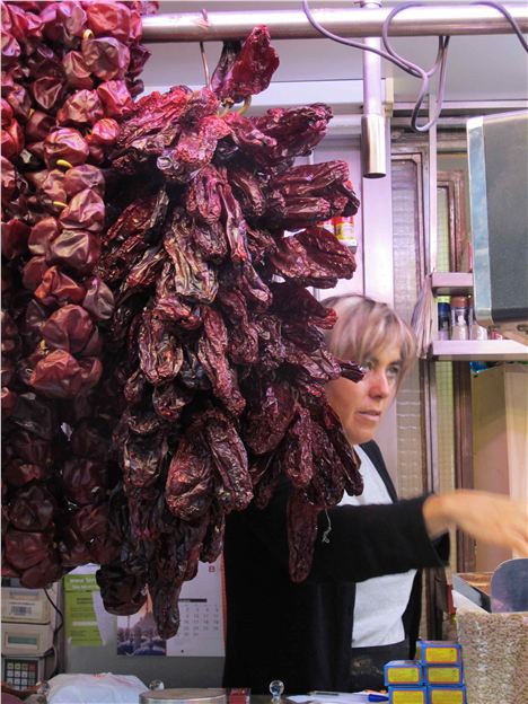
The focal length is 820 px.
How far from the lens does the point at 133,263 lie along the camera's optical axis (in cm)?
76

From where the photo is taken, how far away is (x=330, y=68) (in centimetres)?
200

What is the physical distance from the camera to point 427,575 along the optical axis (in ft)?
6.77

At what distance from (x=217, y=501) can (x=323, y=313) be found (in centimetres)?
22

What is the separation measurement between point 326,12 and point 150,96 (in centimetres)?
20

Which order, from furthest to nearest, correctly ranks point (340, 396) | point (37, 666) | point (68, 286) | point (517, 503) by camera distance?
point (37, 666) > point (340, 396) > point (517, 503) > point (68, 286)

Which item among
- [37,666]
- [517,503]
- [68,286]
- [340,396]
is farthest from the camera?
[37,666]

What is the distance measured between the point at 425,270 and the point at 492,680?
1.35 meters

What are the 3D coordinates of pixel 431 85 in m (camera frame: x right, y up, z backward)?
(0.42, 0.67, -2.07)

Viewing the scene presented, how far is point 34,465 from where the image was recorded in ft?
2.46

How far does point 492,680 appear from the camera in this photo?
100 cm

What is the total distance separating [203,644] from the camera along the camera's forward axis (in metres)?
2.11

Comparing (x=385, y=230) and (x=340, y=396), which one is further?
(x=385, y=230)

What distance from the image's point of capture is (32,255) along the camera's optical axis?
2.37ft

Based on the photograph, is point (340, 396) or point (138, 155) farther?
point (340, 396)

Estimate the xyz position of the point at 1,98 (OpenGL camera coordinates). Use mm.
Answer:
(-234, 226, -730)

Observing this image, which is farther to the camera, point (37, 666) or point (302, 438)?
point (37, 666)

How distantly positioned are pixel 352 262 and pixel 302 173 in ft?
0.33

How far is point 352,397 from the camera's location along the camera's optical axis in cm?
122

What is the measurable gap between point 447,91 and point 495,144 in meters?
1.54

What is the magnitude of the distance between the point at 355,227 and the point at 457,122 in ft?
1.31

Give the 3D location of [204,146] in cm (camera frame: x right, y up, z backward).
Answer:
(-5, 18, -72)

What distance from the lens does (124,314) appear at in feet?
2.49
